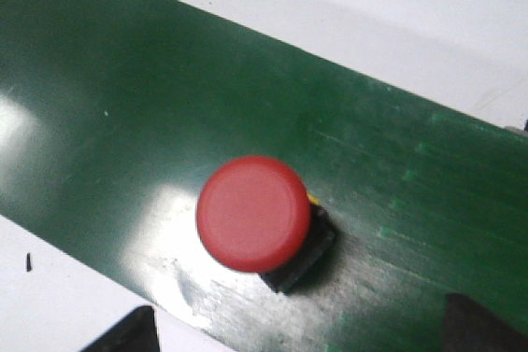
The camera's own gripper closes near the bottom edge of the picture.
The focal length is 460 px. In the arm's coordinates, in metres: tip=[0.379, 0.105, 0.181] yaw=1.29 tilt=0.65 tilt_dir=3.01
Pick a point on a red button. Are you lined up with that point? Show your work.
Red button: pixel (254, 203)
Where the gripper would land if lowered vertically: (331, 340)
Offset right in the picture ≈ -0.017 m
Offset up in the picture ≈ 0.042 m
Picture right, in the arm's axes = (cos(yaw), sin(yaw)) = (cos(1.29), sin(1.29)) = (0.277, 0.961)
Picture up, in the arm's axes = (-sin(yaw), cos(yaw)) = (-0.961, 0.277)
Move = offset right × picture right + offset up × picture up = -0.017 × (0.277, 0.961) + 0.042 × (-0.961, 0.277) = (-0.045, -0.005) m
Goal = tip + move = (0.379, 0.105) + (-0.045, -0.005) = (0.334, 0.100) m
Length of the move = √((-0.045)² + (-0.005)²) = 0.045 m
Lined up (within 0.02 m)? 0.045 ≥ 0.02, so no
